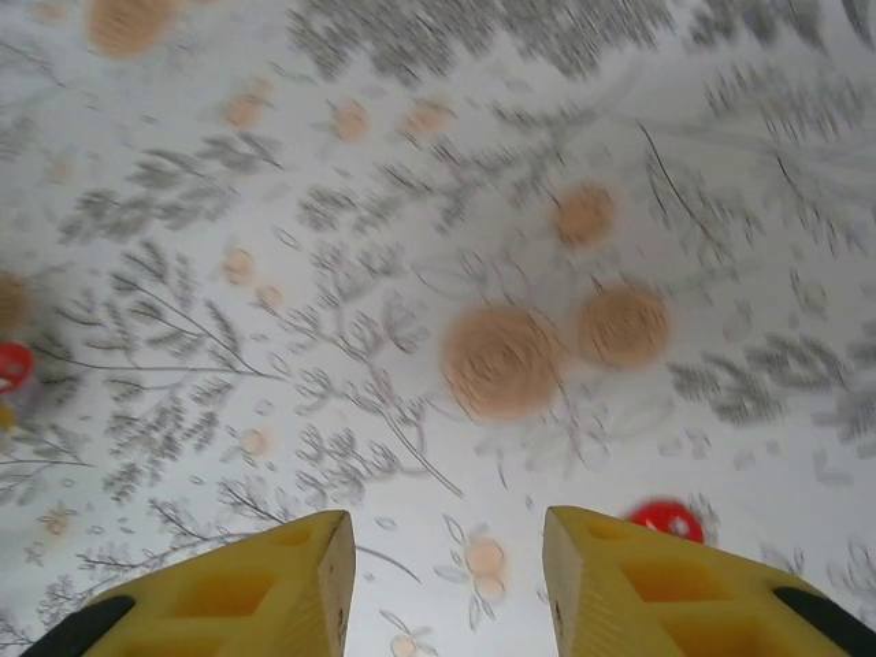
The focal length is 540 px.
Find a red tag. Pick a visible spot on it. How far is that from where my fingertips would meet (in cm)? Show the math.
Where the fingertips would meet: at (448, 531), depth ≈ 9.3 cm
Red tag: at (667, 516), depth ≈ 16.5 cm
Ahead = object depth - fingertip depth = 16.5 - 9.3 = 7.2 cm
Right of the fingertips ≈ 6.9 cm
Down from the fingertips ≈ 2.3 cm
Total distance = √(ahead² + right² + down²) = √(7.2² + 6.9² + 2.3²) = 10.2 cm
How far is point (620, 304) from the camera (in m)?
0.17
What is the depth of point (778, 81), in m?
0.17
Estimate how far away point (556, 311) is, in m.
0.18
